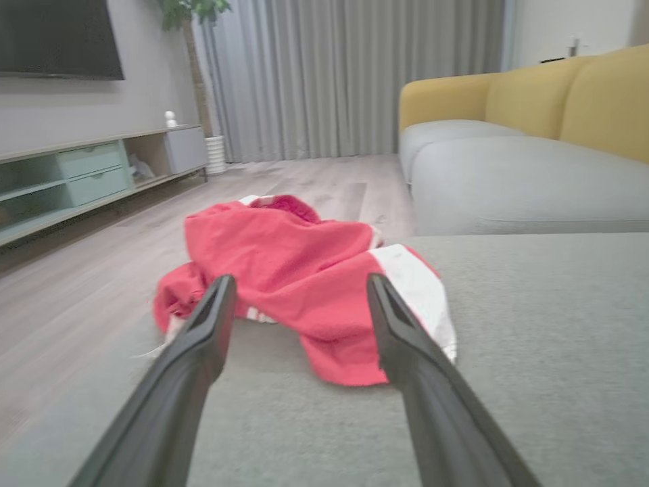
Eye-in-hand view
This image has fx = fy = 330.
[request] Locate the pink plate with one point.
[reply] pink plate not visible
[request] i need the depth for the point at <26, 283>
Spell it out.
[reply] one hundred twenty-seven centimetres
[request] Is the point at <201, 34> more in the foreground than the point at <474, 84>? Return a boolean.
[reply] false
